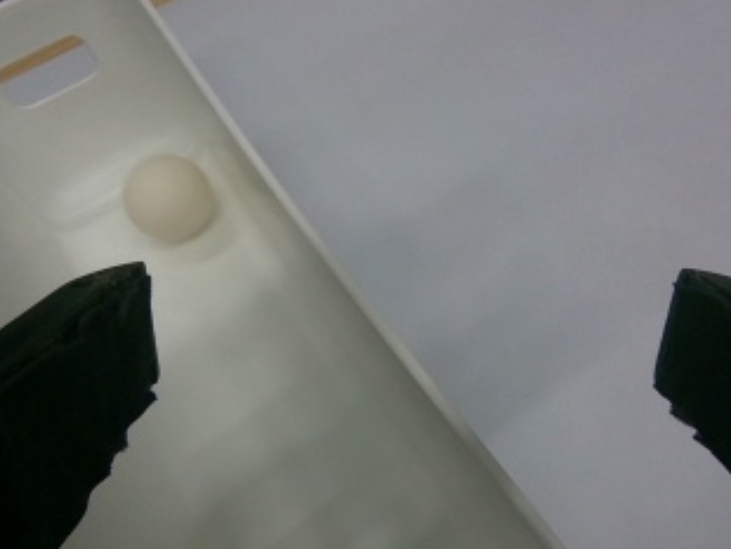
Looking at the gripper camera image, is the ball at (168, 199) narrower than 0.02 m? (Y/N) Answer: N
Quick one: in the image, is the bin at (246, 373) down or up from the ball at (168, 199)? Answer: down
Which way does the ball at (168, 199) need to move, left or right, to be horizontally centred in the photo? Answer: right
